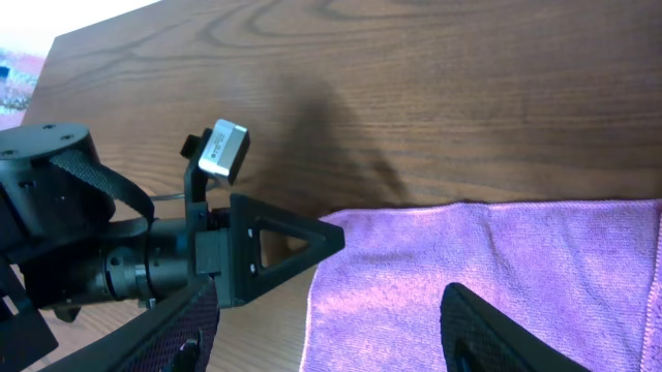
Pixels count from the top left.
remaining stroke from the gripper tips to the purple cloth at [554, 259] = 12 centimetres
sideways alignment to the purple cloth at [554, 259] = Right by 16 centimetres
